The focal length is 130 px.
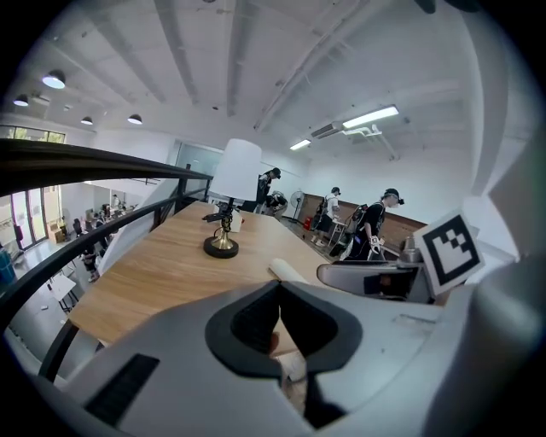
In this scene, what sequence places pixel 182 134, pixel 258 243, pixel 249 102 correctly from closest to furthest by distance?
pixel 258 243
pixel 249 102
pixel 182 134

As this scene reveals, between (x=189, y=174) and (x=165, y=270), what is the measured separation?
0.939m

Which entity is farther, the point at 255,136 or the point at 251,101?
the point at 255,136

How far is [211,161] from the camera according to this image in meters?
4.663

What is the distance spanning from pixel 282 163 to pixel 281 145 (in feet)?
2.587

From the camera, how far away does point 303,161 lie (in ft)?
18.405

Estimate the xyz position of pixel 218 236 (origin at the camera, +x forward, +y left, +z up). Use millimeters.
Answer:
(442, 199, -70)

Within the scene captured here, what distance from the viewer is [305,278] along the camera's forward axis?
436 mm

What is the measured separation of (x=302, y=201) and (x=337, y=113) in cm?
364.0

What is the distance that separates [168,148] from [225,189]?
19.352ft

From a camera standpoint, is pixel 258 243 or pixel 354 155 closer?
pixel 258 243

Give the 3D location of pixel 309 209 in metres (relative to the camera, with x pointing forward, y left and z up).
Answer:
(5.143, -1.444, 0.329)

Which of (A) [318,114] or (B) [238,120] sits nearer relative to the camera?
(A) [318,114]

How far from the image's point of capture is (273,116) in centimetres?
369.4

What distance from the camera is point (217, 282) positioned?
0.298 meters

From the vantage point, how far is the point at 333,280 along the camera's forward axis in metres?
0.137

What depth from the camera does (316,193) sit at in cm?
497.4

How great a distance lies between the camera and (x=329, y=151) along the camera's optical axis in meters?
4.549

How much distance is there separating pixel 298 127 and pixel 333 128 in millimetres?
1962

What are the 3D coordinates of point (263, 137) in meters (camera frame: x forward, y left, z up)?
(4.871, 0.446, 3.336)

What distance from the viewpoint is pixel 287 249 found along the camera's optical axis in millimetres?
659

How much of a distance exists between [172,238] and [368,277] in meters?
0.562

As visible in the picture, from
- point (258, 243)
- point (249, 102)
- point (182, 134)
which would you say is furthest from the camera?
point (182, 134)
